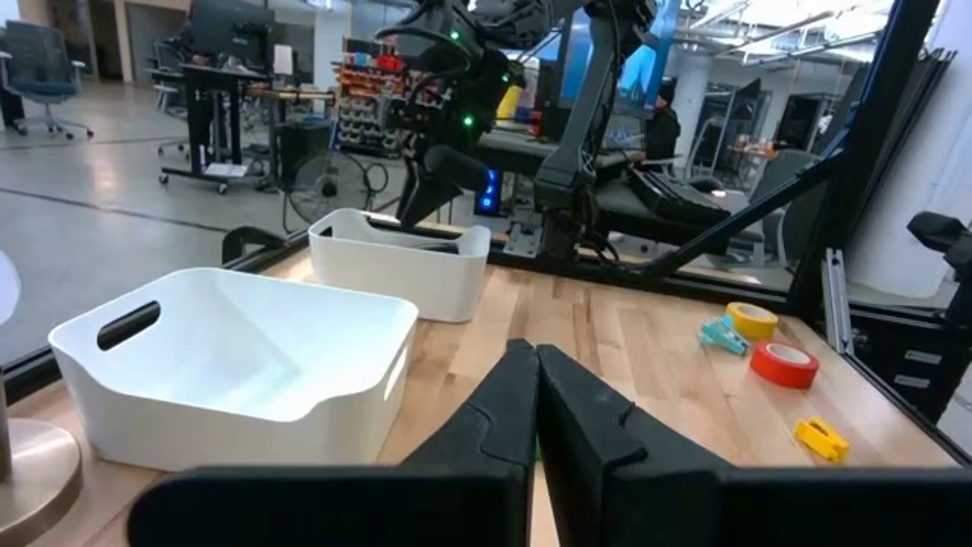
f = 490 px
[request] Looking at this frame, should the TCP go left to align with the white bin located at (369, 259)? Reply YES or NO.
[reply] YES
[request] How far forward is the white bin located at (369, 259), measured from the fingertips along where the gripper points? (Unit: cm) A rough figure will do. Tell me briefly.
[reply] Looks like 39 centimetres.
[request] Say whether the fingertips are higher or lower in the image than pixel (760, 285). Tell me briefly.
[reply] In the image, the fingertips appear lower than pixel (760, 285).
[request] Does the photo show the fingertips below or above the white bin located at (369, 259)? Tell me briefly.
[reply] In the photo, the fingertips are below the white bin located at (369, 259).
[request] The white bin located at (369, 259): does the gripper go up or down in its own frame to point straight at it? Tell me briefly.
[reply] Shift down.
